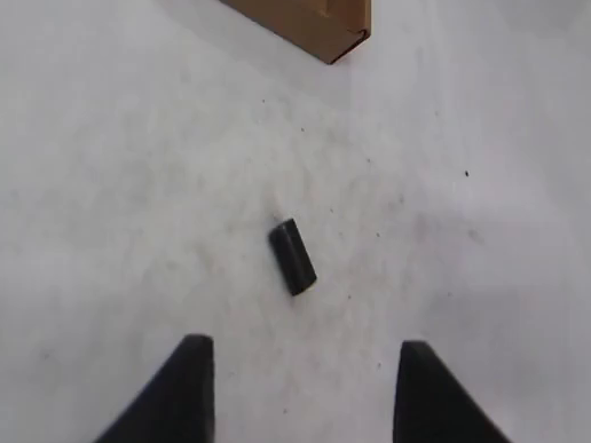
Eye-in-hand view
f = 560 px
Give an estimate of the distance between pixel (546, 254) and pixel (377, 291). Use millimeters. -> Around 183mm.
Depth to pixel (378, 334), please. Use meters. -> Around 0.328m.
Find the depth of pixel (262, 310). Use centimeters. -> Around 28.6cm.
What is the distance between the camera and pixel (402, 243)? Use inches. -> Around 14.2in.
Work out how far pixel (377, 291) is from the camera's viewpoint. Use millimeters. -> Around 336mm.
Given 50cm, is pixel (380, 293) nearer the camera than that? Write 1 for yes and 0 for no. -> 1
